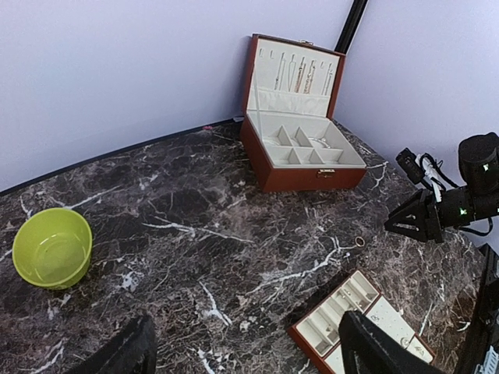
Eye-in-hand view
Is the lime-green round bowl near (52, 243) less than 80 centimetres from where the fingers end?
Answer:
yes
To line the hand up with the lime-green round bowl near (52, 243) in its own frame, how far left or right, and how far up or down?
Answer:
26.7 centimetres to the left / 10.5 centimetres down
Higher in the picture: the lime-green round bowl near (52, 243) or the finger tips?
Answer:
the lime-green round bowl near (52, 243)
